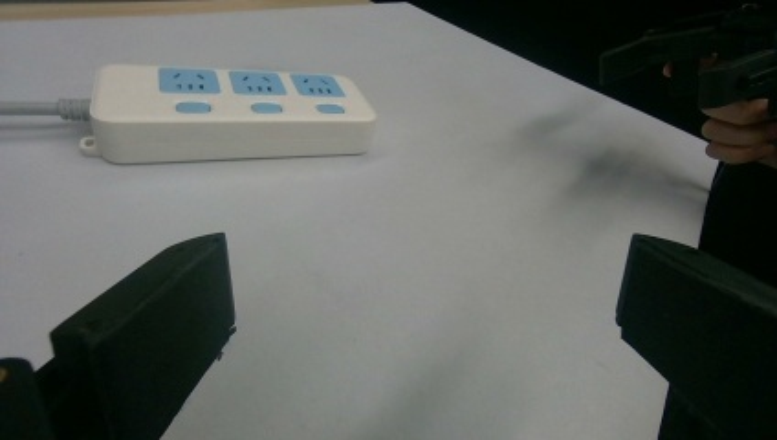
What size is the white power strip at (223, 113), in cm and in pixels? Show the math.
True size ≈ 16.5 cm
Endpoints: (90, 113), (374, 113)
Apparent size = 374 − 90 = 284 px
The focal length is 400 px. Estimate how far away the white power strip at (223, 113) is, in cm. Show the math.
Distance = focal length × true size ÷ apparent size = 400 × 16.5 ÷ 284 = 23.2 cm
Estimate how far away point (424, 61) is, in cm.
45.8
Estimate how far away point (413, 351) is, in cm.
18.4
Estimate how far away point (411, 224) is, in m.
0.249
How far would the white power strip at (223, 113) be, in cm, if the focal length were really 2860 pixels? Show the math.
Distance = focal length × true size ÷ apparent size = 2860 × 16.5 ÷ 284 = 166.2 cm
